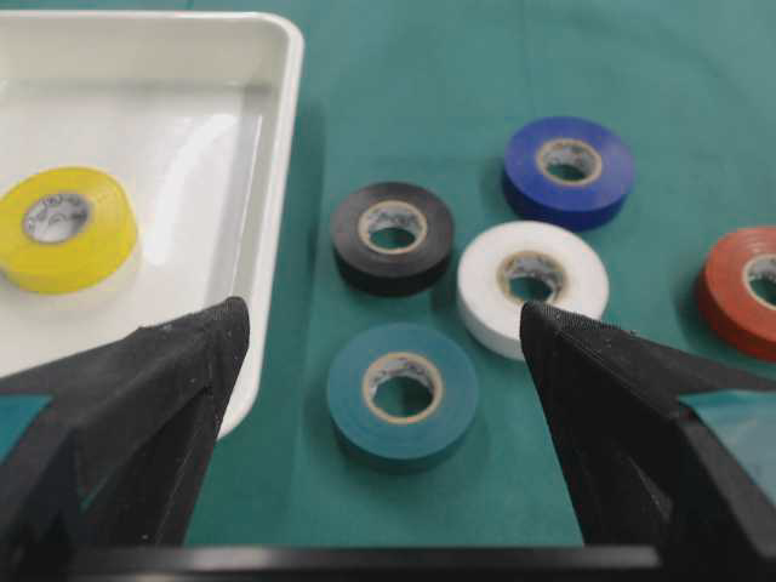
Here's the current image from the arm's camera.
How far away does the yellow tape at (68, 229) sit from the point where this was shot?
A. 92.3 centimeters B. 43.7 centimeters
B
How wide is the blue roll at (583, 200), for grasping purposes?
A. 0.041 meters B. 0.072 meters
B
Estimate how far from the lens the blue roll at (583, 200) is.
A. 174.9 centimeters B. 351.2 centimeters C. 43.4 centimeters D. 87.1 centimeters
C
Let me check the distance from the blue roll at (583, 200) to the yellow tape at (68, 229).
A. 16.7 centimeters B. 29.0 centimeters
B
